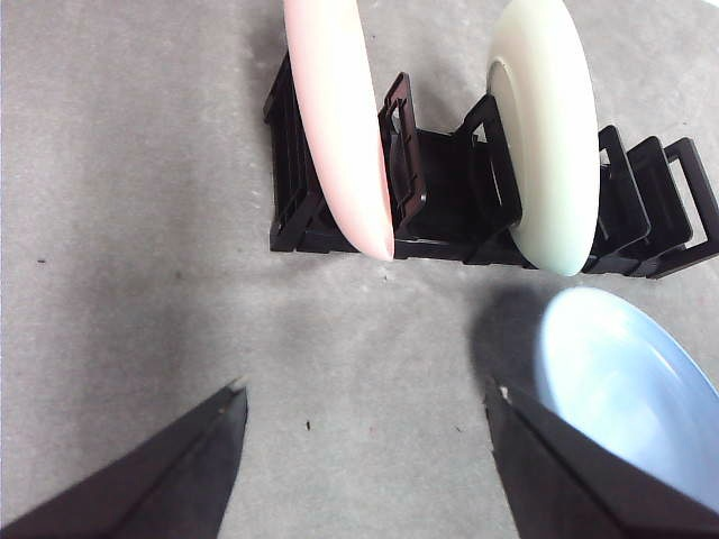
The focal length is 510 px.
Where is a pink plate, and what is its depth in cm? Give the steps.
Pixel: (337, 112)
Endpoints: (306, 136), (379, 122)
Apparent size = sqrt((379 - 306)**2 + (136 - 122)**2) = 74 px
Actual size ~ 3.7 cm
Distance = focal length * actual size / apparent size = 510 * 3.7 / 74 = 25.5 cm
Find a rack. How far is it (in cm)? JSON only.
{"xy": [449, 213], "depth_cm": 41.7}
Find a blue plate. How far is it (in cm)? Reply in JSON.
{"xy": [624, 393], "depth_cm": 38.2}
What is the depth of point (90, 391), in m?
0.276
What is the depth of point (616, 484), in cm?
7.6
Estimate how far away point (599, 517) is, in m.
0.073
